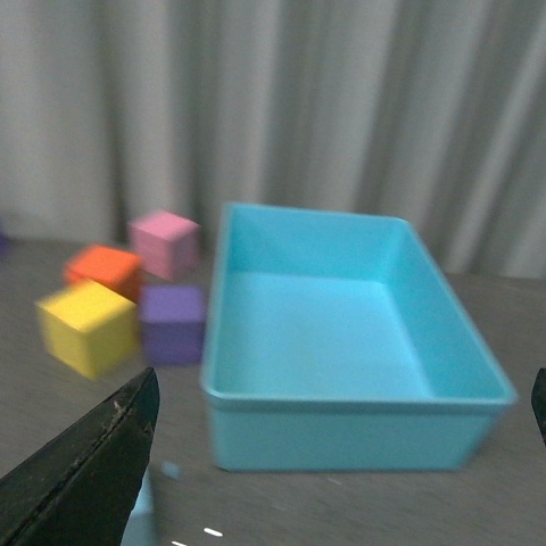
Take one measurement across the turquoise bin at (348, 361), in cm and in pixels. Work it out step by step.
Physical size ≈ 24.3 cm
Opposite edges: (206, 337), (480, 337)
Size in pixels = 480 − 206 = 274 px
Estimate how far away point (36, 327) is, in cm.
48.6
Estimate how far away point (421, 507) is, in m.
0.37
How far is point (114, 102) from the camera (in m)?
0.59
